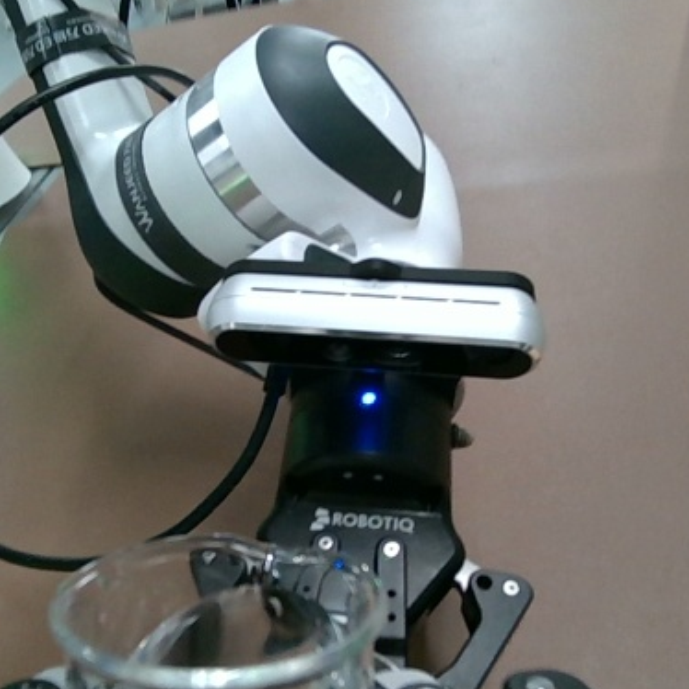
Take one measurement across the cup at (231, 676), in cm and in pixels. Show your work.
Actual size ~ 4.9 cm
Edges: (67, 676), (373, 676)
Size in the image = 373 - 67 = 306 px
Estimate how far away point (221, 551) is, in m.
0.159
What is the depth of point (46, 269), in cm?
70.3
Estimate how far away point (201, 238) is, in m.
0.330
